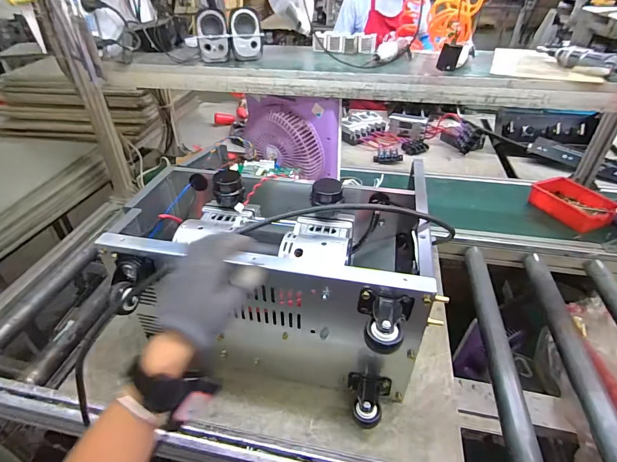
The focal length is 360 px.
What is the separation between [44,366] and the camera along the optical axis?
27.75 inches

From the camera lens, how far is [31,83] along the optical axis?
55.33 inches

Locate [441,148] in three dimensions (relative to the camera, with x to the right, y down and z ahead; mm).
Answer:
(536, -331, 1483)

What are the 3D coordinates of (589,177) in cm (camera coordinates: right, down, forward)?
(90.4, -17.3, 119.6)

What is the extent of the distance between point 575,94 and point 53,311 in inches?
65.26

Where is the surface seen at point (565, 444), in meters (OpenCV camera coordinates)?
(0.560, 0.466, 0.796)

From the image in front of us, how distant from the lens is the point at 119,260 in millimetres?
545

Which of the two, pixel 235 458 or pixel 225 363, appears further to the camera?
pixel 225 363

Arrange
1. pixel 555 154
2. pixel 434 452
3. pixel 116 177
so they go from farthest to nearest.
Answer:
pixel 555 154 > pixel 116 177 > pixel 434 452

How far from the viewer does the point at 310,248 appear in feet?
1.856

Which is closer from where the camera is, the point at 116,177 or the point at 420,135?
the point at 116,177

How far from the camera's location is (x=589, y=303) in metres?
0.991

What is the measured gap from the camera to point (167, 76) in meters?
0.954

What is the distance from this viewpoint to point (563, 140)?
146.2 centimetres

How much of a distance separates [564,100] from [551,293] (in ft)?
1.397

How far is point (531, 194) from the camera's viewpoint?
3.746 ft

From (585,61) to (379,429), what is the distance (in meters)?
0.892

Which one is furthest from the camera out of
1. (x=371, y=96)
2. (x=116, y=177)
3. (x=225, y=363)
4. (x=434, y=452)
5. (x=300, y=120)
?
(x=116, y=177)

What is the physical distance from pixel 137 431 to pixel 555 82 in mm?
987

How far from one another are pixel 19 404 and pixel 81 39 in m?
0.707

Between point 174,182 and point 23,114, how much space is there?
3.807 feet

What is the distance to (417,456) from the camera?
56.2 cm
